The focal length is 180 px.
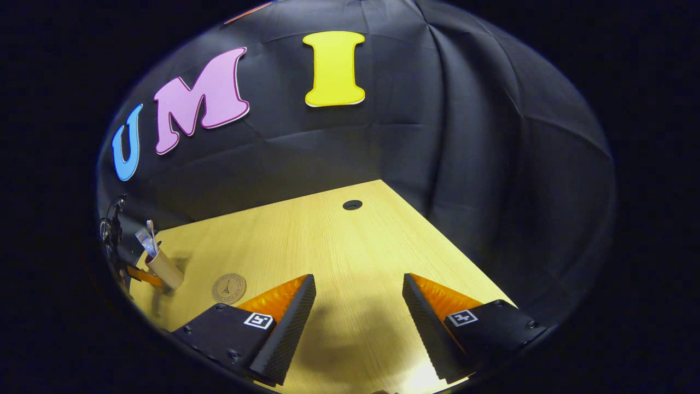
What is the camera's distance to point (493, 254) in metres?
0.428

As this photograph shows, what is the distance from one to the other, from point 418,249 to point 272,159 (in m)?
0.451

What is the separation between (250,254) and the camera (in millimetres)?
325

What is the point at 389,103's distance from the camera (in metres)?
0.428

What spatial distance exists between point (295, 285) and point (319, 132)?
0.440 metres

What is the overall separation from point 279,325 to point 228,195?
0.557 meters

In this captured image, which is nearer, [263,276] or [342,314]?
[342,314]

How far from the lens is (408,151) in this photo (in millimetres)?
521

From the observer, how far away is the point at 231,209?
513 millimetres

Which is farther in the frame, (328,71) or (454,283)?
(328,71)

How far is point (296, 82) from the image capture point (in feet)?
1.118

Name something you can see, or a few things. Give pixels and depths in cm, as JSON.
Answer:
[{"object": "bench", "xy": [327, 241], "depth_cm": 34.8}]

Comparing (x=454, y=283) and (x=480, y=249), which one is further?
(x=480, y=249)

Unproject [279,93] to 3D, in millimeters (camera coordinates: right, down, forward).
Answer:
(-186, -320, 348)

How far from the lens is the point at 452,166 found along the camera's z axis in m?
0.457

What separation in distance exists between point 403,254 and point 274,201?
1.452 feet

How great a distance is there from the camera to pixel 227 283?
24.4 cm

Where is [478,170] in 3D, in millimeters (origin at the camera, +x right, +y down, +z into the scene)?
(364, -103, 400)
